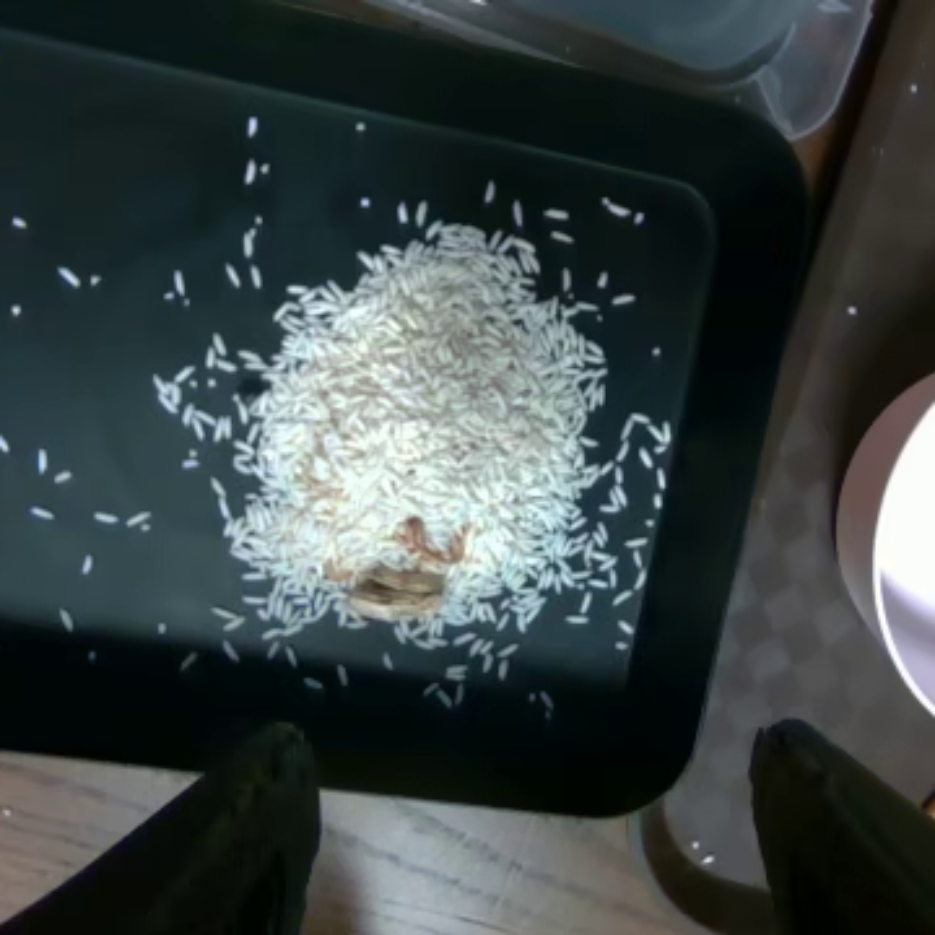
Do you know how far the fingertips are from the black tray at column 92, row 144? A rough figure will do.
The black tray sits 207 mm from the gripper's fingertips.
